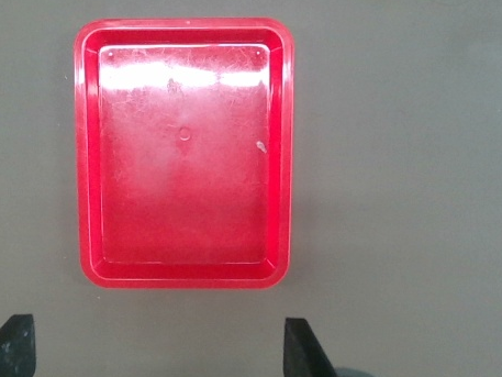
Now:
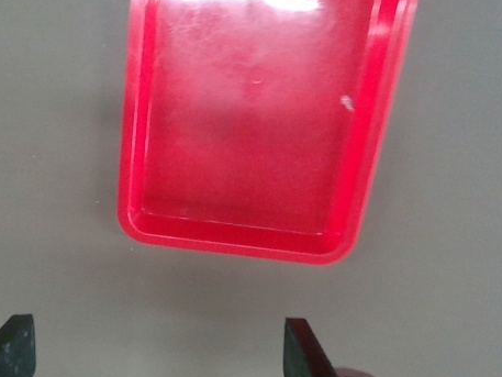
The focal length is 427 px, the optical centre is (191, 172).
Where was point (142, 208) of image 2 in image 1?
[103, 257]
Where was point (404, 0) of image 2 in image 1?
[285, 62]
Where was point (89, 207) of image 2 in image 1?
[58, 263]
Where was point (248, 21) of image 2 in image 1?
[171, 92]
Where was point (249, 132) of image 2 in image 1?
[186, 181]
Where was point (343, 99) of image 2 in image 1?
[257, 144]
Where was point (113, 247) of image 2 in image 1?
[83, 298]
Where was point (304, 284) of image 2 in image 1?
[256, 311]
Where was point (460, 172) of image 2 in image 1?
[368, 192]
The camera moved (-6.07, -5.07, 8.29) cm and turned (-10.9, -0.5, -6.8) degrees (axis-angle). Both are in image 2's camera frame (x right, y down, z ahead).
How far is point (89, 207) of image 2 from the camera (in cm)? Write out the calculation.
In image 1: (58, 263)
Lens distortion: small
With the camera's turn undone = (58, 263) rotated by (10.9, 0.5, 6.8) degrees = (60, 165)
Parallax in y = 165 - 207 = -42 px
Pixels from centre = 165 - 172 = -7 px
Depth = (focal length * move down - pixels from centre * move ahead) / parallax = (427 * (-5.07) - (-7) * 8.29) / (-42) = (-2164.89 - (-58.03)) / (-42) = -2106.86 / (-42) = 50.2 cm
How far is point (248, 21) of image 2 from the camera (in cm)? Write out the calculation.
In image 1: (171, 92)
Lens distortion: small
With the camera's turn undone = (171, 92) rotated by (10.9, 0.5, 6.8) degrees = (189, 2)
Parallax in x = 189 - 248 = -59 px
Pixels from centre = 189 - 191 = -2 px
Depth = (focal length * move right - pixels from centre * move ahead) / parallax = (427 * (-6.07) - (-2) * 8.29) / (-59) = (-2591.89 - (-16.58)) / (-59) = -2575.31 / (-59) = 43.6 cm
